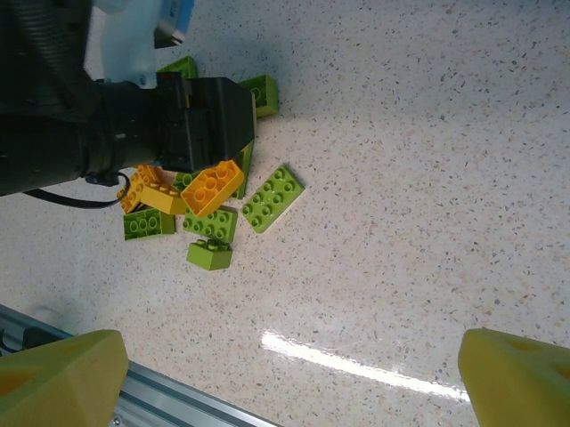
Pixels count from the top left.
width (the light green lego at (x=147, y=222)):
3.1 centimeters.
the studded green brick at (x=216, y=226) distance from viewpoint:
36.2 centimeters.
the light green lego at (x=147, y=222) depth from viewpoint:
39.9 centimeters.
